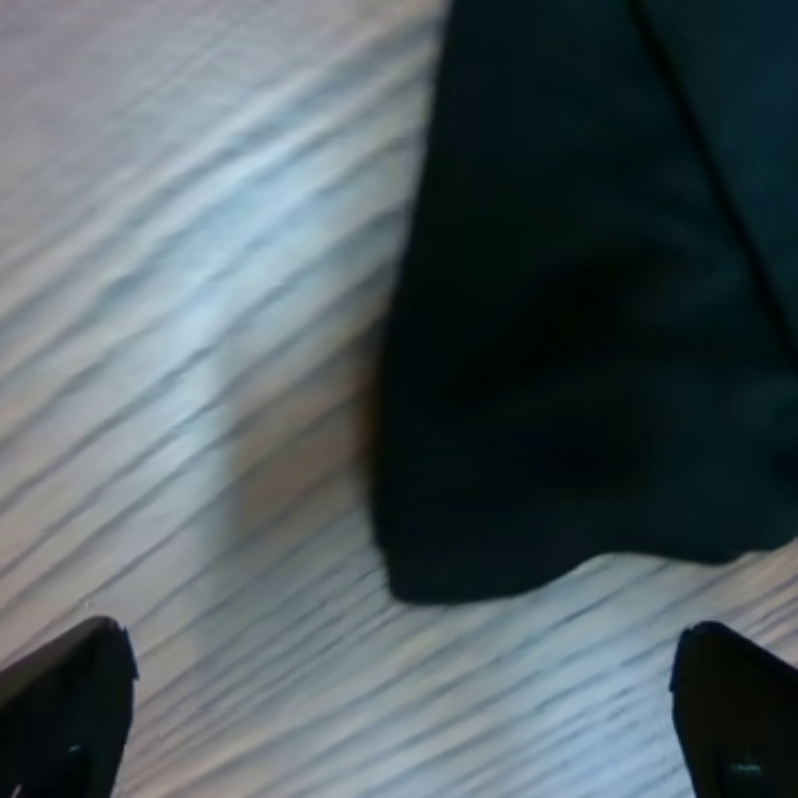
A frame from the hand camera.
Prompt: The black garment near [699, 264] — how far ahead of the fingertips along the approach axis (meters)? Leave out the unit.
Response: 0.082

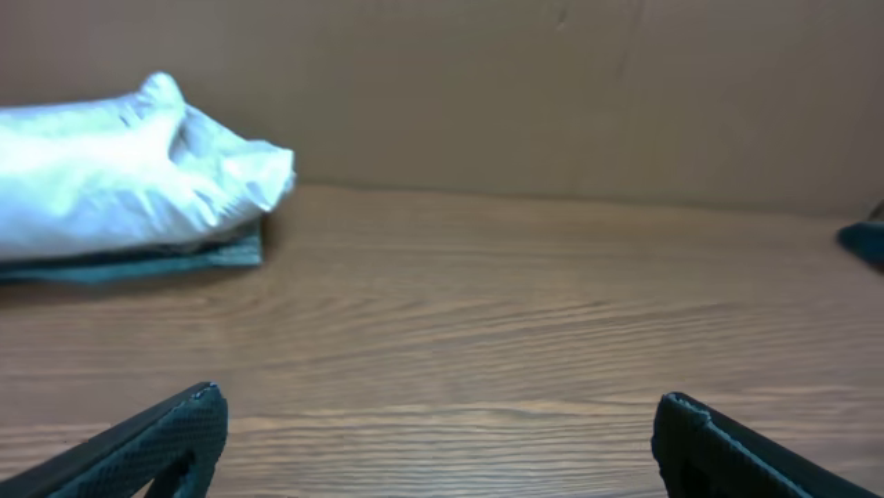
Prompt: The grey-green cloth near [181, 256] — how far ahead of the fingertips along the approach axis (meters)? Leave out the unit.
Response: 0.274

